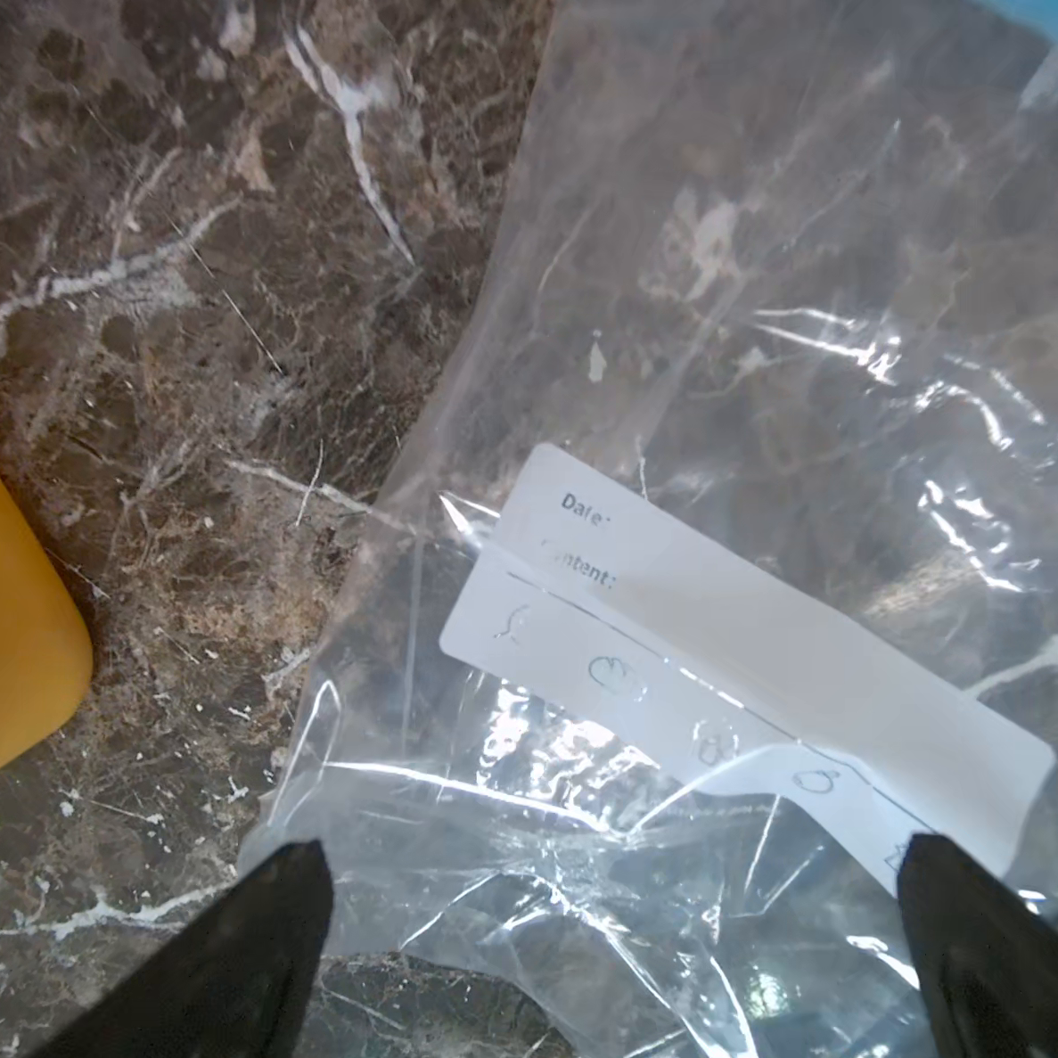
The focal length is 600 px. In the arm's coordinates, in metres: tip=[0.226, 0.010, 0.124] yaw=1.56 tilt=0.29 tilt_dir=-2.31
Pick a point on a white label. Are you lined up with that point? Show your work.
White label: pixel (607, 607)
Where the gripper would land: (661, 699)
Gap right in the image ≈ -0.014 m
Gap up in the image ≈ 0.018 m
Image right, in the arm's axes = (cos(yaw), sin(yaw)) = (cos(1.56), sin(1.56)) = (0.011, 1.000)
Image up, in the arm's axes = (-sin(yaw), cos(yaw)) = (-1.000, 0.011)
Move = gap right × image right + gap up × image up = -0.014 × (0.011, 1.000) + 0.018 × (-1.000, 0.011) = (-0.018, -0.014) m
Goal = tip + move = (0.226, 0.010) + (-0.018, -0.014) = (0.208, -0.004) m
Length of the move = √((-0.018)² + (-0.014)²) = 0.023 m
Lined up (within 0.02 m)? 0.023 ≥ 0.02, so no
